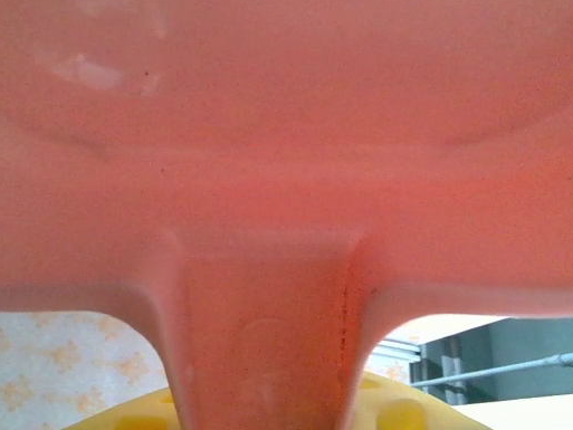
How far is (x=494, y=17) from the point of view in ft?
0.229

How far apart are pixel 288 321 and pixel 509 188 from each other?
0.127 feet

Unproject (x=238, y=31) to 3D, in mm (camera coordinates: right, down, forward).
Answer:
(-8, -30, 71)

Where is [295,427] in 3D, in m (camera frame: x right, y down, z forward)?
(0.001, 0.034, 0.070)

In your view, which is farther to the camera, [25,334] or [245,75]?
[25,334]

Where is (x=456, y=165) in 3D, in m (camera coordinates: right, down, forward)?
(0.027, -0.008, 0.072)

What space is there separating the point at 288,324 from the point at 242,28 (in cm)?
4.7

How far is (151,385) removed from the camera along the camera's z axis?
78.6 cm

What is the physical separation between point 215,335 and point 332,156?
0.034m

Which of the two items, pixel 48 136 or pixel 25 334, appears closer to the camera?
pixel 48 136

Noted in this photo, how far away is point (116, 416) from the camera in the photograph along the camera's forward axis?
6.6cm

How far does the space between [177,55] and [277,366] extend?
0.053 meters

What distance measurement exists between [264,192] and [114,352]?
0.832m

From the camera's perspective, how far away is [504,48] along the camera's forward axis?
0.071m

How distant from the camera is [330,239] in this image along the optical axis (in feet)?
0.190

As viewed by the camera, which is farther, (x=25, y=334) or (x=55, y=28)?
(x=25, y=334)

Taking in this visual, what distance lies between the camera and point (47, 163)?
7.1cm

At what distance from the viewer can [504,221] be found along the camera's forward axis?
0.204 feet

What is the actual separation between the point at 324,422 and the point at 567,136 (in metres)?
0.058

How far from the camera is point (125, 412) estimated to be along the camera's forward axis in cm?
6.7

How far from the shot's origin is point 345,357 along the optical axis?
0.062m
